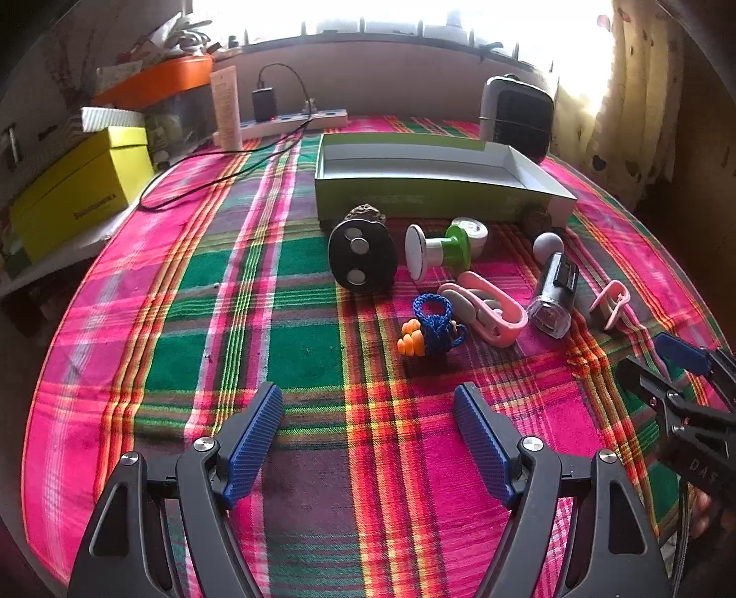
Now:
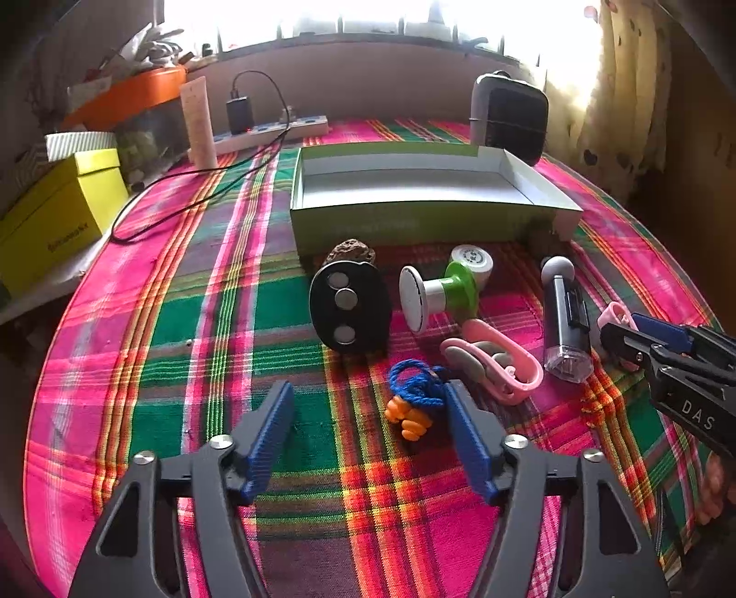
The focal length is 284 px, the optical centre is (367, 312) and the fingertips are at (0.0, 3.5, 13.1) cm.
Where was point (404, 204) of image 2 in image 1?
[413, 180]
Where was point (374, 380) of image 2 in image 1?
[379, 316]
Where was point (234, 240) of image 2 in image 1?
[260, 208]
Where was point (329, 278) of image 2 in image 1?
[346, 232]
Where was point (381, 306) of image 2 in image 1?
[389, 256]
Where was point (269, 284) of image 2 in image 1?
[292, 242]
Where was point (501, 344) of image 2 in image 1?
[491, 293]
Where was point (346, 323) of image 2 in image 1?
[358, 268]
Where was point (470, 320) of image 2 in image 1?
[464, 273]
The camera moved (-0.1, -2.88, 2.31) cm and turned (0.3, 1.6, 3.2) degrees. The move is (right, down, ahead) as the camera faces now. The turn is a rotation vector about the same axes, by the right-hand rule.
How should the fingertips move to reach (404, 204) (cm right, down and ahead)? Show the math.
Match in image 1: (413, 180)
Lens distortion: too large to triangulate
Depth ≈ 16.6 cm
Right of the camera ≈ 2.3 cm
Down from the camera ≈ -6.7 cm
Offset = (right, down, depth) − fingertips = (2.3, -6.7, 16.6) − (0.0, 3.5, 13.1) = (2.3, -10.2, 3.5) cm
Between the fingers? no
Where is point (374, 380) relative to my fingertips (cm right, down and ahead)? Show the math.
Match in image 1: (379, 316)
Lens distortion: small
Without the rotation = (379, 316) rotated by (-0.3, -1.6, -3.2) degrees = (371, 317)
Shift in y = 317 − 380 = -63 px
Pixels from centre = 317 − 312 = 5 px
Depth = (focal length × move down − pixels from centre × move ahead) / shift = (284 × (-2.88) − 5 × 2.31) / (-63) = (-817.92 − 11.55) / (-63) = -829.47 / (-63) = 13.2 cm
Right of the camera = (x − centre x) × depth / focal length = (374 − 367) × 13.2 / 284 = 0.3 cm
Down from the camera = (y − centre y) × depth / focal length = (380 − 312) × 13.2 / 284 = 3.2 cm
Offset = (right, down, depth) − fingertips = (0.3, 3.2, 13.2) − (0.0, 3.5, 13.1) = (0.3, -0.3, 0.1) cm
Between the fingers? yes
